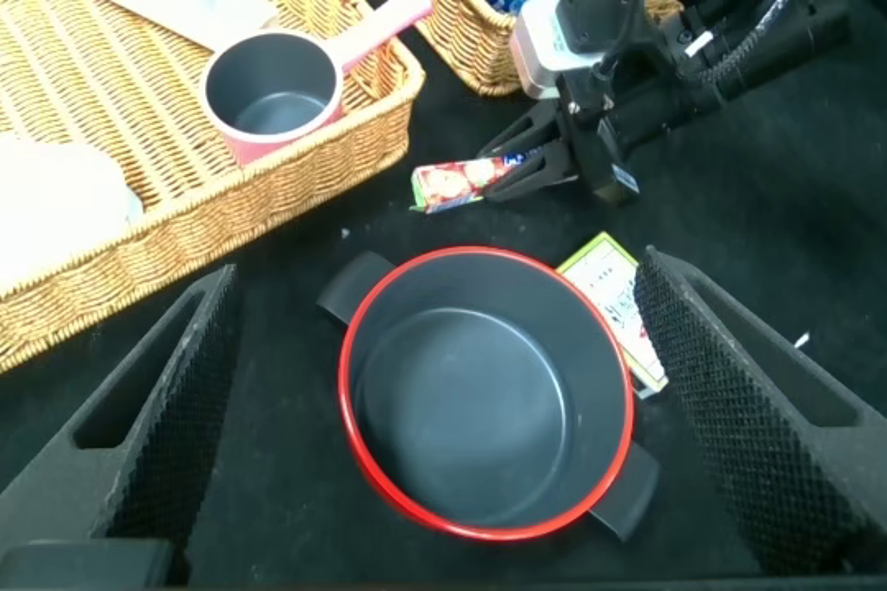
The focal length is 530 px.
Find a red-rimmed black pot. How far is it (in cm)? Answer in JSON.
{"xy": [485, 393], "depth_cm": 32.1}
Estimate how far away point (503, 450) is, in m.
0.309
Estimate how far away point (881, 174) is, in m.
0.437
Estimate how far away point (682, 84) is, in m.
0.285
